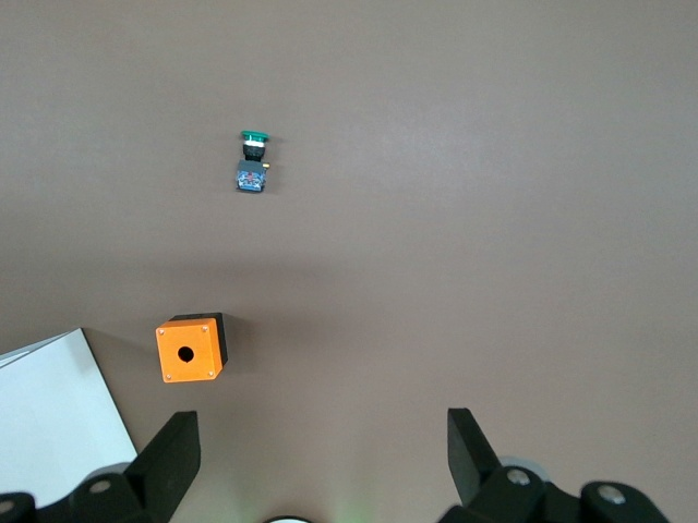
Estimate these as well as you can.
Input: Where in the image can you see a green-capped button?
Output: (252, 163)
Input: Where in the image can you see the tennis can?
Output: not in frame
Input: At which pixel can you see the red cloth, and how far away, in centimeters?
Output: not in view
